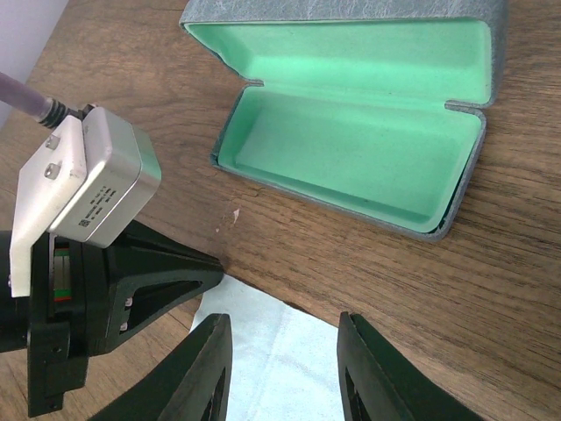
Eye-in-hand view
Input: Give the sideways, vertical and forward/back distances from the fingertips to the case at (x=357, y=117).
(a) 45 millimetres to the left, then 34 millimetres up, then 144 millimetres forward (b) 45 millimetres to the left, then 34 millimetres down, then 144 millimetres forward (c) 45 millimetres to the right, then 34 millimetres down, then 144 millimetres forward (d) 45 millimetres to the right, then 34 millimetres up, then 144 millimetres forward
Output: d
